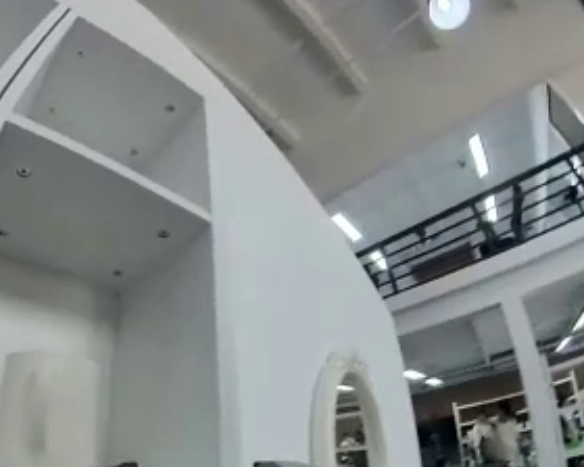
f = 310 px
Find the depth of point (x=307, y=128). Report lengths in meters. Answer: 5.93m.
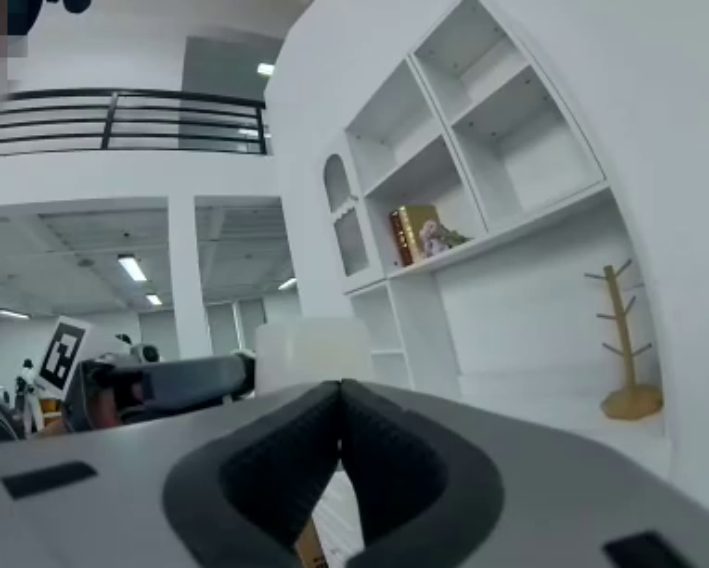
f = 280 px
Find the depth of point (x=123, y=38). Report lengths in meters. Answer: 2.07m.
